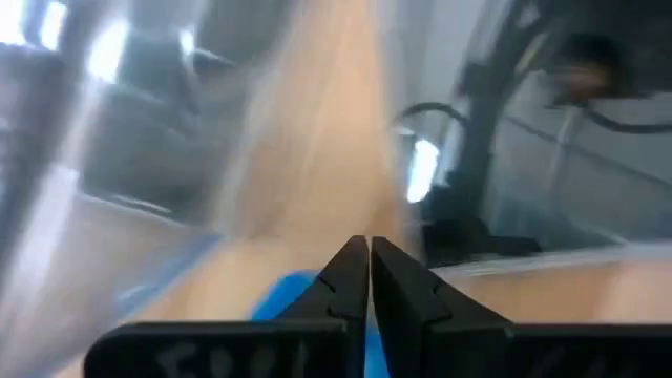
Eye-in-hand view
sensor-to-spot at pixel (195, 277) distance (centimetres): 13.1
the spot at pixel (222, 98) observed depth (centimetres): 13.1
distance from camera to the spot at pixel (466, 84) (centimetres): 12.4
the spot at pixel (270, 135) depth value (centimetres): 13.0
measured distance the spot at pixel (466, 84) to the spot at pixel (105, 221) (centimetres): 14.9
the spot at pixel (342, 125) camera range (centimetres): 12.8
camera range to the spot at pixel (105, 221) (centimetres): 13.4
the spot at pixel (510, 58) depth (centimetres): 12.3
